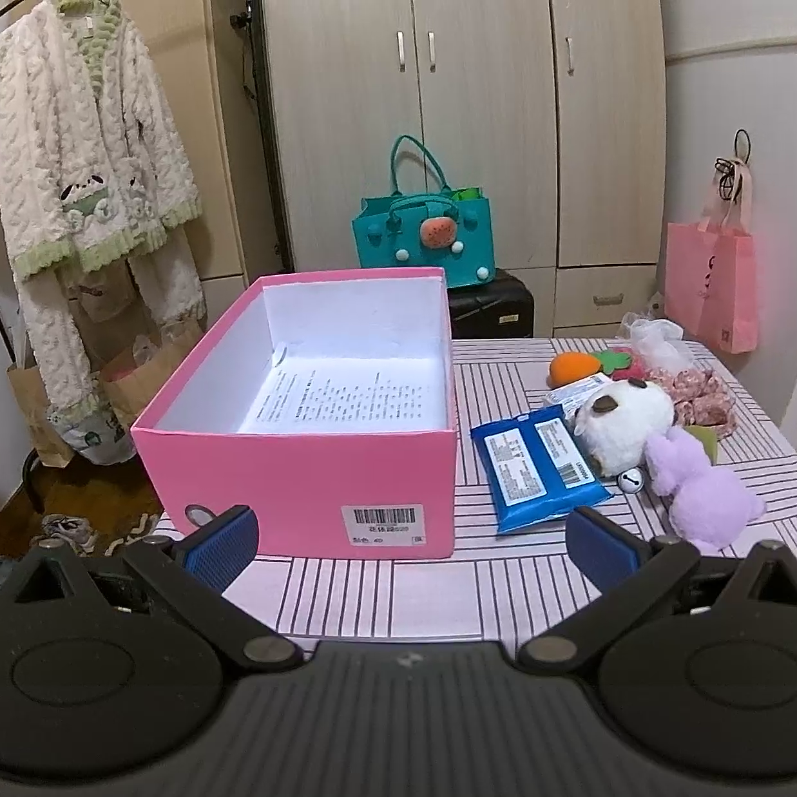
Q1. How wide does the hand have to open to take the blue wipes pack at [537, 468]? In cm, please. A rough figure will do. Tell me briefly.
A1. Close to 8 cm.

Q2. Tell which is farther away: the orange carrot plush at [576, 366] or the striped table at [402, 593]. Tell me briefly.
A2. It's the orange carrot plush.

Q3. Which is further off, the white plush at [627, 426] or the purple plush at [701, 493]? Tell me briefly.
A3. The white plush is farther.

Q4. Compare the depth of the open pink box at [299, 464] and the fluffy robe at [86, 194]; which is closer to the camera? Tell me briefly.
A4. It looks like the open pink box is nearer.

